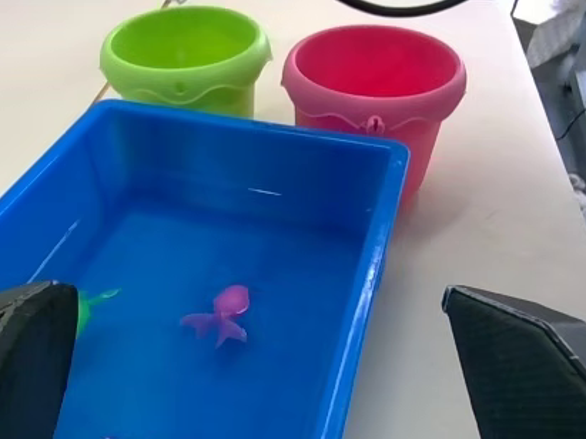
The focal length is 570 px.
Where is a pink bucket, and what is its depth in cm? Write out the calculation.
Position in the image: (388, 81)
Opposite edges: (304, 38), (438, 130)
Size in the image = √((438 − 304)² + (130 − 38)²) = 163 px
True size ≈ 10.9 cm
Depth = focal length × true size / size in the image = 570 × 10.9 / 163 = 38.1 cm
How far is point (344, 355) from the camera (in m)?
0.21
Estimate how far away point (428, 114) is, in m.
0.35
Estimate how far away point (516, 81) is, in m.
0.53
